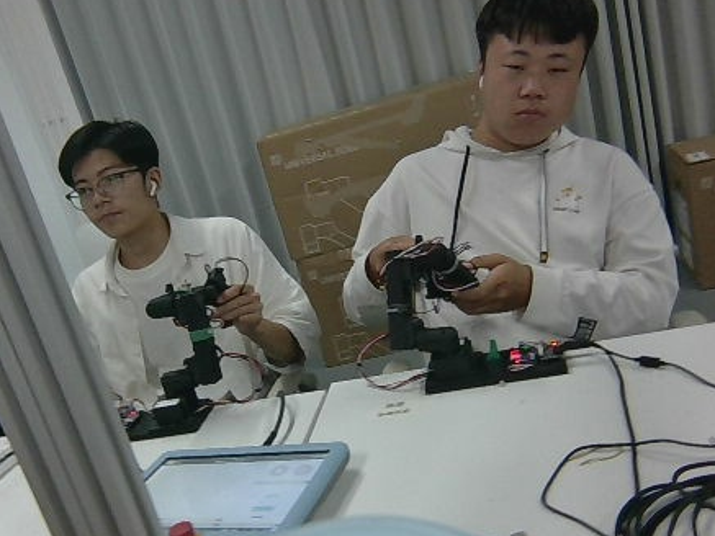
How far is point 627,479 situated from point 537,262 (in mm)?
599

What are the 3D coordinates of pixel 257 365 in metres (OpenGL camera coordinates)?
(-0.195, -0.191, -1.467)

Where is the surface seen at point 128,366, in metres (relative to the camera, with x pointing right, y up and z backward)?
(-0.477, -0.206, -1.545)

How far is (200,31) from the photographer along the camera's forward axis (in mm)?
3127

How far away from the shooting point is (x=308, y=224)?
2.86m

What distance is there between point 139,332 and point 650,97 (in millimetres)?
2249

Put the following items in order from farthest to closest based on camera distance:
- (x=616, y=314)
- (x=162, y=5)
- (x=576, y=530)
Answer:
1. (x=162, y=5)
2. (x=616, y=314)
3. (x=576, y=530)

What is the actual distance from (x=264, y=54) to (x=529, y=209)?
2.04 meters

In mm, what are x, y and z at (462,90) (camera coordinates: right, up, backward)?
(370, 630, -2753)

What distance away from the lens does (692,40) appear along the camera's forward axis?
2.89 meters

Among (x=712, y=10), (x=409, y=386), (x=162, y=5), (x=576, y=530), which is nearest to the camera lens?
(x=576, y=530)

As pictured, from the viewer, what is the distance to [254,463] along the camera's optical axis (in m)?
0.95

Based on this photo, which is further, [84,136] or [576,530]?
[84,136]

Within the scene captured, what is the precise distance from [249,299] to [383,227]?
0.35 metres

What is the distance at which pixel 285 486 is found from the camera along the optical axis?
0.88 m

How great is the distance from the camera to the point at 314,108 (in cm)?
317.5

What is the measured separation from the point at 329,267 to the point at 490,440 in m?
2.00

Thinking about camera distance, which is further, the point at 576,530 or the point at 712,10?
the point at 712,10

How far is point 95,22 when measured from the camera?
124.62 inches

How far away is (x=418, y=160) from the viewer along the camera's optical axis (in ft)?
4.89

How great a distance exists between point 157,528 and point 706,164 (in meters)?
2.61

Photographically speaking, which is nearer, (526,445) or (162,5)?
(526,445)

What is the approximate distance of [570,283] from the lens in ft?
4.29
